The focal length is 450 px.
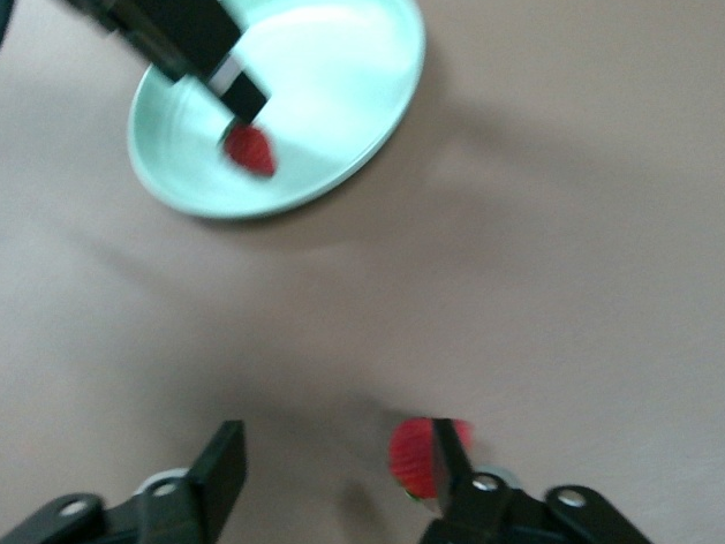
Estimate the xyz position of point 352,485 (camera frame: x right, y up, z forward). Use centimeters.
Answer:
(-0.5, -9.6, 19.8)

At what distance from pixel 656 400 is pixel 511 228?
0.097 meters

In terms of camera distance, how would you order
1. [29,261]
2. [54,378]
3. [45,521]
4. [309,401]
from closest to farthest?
1. [45,521]
2. [309,401]
3. [54,378]
4. [29,261]

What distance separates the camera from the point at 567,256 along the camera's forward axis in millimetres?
209

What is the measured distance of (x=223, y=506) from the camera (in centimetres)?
13.2

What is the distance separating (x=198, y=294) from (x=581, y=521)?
0.731 feet

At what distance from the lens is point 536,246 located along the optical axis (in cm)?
21.6

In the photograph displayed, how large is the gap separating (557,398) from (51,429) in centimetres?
27.1

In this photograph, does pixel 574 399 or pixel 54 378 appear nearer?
pixel 574 399

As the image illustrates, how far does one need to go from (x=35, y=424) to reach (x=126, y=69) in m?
0.274

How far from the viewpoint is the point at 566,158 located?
22.8 centimetres

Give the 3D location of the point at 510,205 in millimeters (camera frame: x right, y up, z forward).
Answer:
(75, 34, 227)

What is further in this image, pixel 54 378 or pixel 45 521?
pixel 54 378

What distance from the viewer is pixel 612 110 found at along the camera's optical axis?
231 millimetres

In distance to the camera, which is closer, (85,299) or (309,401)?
(309,401)

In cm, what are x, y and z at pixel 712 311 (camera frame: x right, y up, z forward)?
(14.7, -1.7, 18.4)

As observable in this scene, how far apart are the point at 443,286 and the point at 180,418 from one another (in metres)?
0.153

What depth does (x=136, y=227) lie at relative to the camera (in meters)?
0.294

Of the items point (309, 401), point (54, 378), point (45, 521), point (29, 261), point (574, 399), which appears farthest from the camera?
point (29, 261)

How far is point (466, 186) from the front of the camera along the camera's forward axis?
238 millimetres

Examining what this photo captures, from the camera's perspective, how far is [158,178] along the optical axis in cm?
27.0

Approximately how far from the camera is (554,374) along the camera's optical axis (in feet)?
0.631
